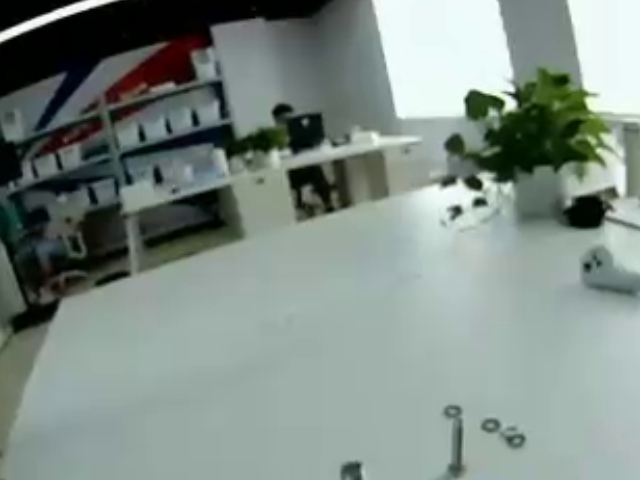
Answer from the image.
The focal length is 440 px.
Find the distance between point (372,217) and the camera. Approx. 122.5 cm
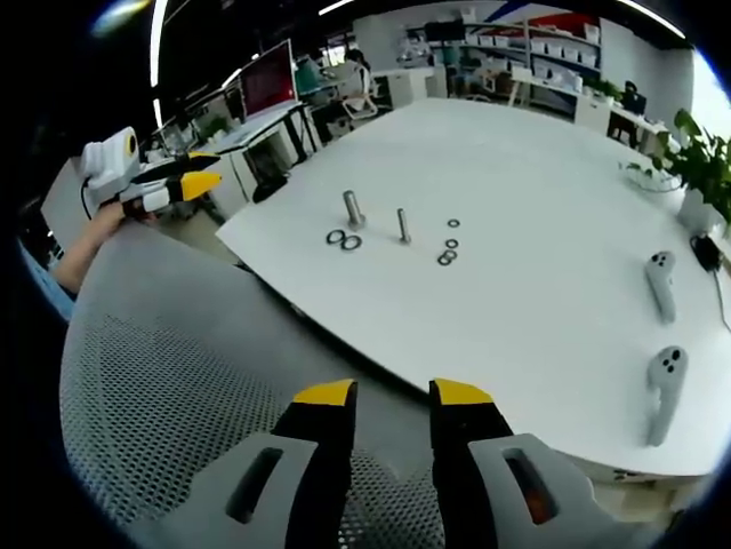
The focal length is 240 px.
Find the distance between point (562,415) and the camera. Approx. 16.7 cm
